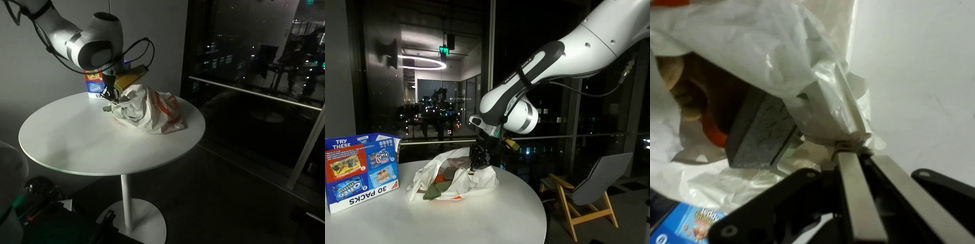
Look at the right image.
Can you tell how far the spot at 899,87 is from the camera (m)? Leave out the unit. 0.278
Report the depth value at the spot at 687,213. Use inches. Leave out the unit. 16.6
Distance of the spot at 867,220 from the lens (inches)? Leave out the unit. 3.2
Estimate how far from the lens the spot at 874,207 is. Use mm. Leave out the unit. 90
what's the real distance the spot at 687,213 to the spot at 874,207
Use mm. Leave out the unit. 428
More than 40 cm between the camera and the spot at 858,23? no
